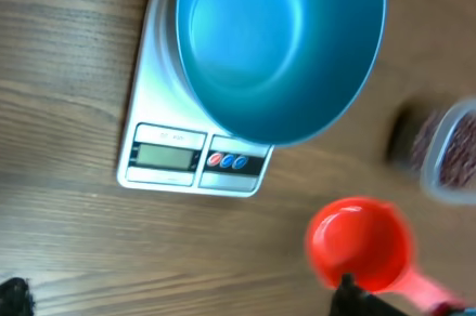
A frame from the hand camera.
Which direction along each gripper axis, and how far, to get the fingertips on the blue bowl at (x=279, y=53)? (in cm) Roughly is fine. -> 8 cm to the right, 3 cm up, 25 cm forward
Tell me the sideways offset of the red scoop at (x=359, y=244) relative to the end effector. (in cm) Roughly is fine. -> 12 cm to the right
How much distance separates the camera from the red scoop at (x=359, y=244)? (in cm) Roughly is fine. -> around 24 cm
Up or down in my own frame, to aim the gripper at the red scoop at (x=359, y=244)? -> down
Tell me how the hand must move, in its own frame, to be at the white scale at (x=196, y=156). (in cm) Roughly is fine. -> 1 cm to the right, 6 cm down, 23 cm forward
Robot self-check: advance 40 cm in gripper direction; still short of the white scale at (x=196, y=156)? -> no
